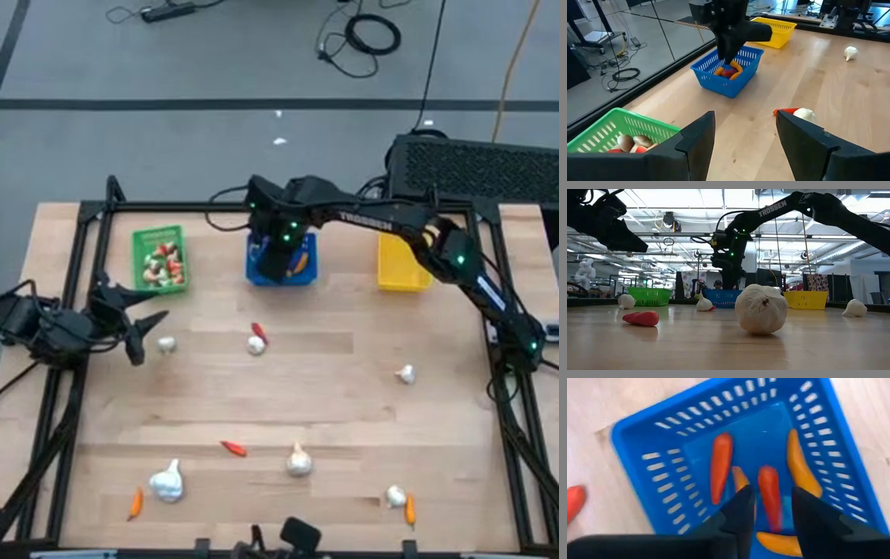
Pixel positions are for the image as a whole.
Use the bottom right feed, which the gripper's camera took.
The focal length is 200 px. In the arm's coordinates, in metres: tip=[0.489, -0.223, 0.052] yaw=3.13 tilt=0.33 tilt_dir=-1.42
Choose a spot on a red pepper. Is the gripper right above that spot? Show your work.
Red pepper: pixel (770, 495)
Where the gripper would land: (773, 485)
Offset right in the picture ≈ -0.002 m
Offset up in the picture ≈ -0.008 m
Picture right, in the arm's axes = (cos(yaw), sin(yaw)) = (cos(3.13), sin(3.13)) = (-1.000, 0.012)
Picture up, in the arm's axes = (-sin(yaw), cos(yaw)) = (-0.012, -1.000)
Move = offset right * picture right + offset up * picture up = -0.002 * (-1.000, 0.012) + (-0.008) * (-0.012, -1.000) = (0.002, 0.008) m
New position = tip + move = (0.489, -0.223) + (0.002, 0.008) = (0.491, -0.215) m
Distance to move = sqrt(0.002^2 + 0.008^2) = 0.008 m
Lined up (within 0.02 m)? 0.008 < 0.02, so yes
